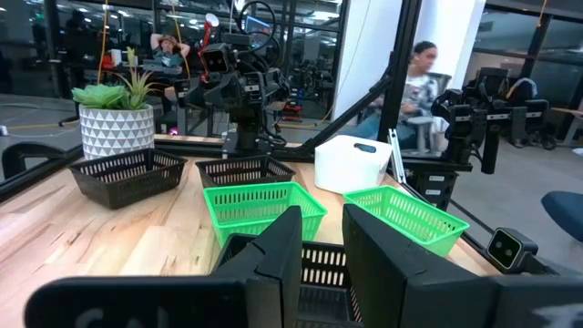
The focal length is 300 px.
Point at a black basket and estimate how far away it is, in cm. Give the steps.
Position in the image: (258, 169)
Edge pixels: (200, 174), (287, 167)
Apparent size = sqrt((287 - 200)**2 + (174 - 167)**2) = 87 px
True size ~ 16.2 cm
Depth = focal length * true size / apparent size = 300 * 16.2 / 87 = 55.9 cm
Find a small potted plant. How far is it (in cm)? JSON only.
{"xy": [116, 114], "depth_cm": 55.6}
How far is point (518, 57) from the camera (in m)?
4.385
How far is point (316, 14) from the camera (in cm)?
423.1
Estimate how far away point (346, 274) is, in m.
0.345
